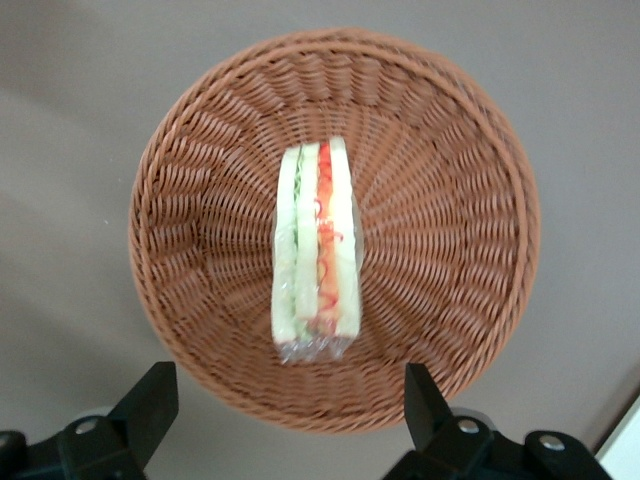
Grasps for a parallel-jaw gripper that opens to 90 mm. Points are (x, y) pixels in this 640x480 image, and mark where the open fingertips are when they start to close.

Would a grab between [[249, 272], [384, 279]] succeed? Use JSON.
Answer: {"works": true}

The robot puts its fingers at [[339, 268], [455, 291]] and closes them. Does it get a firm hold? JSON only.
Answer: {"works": false, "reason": "finger_hits_object"}

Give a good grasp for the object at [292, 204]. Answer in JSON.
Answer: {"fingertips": [[263, 273], [369, 275]]}

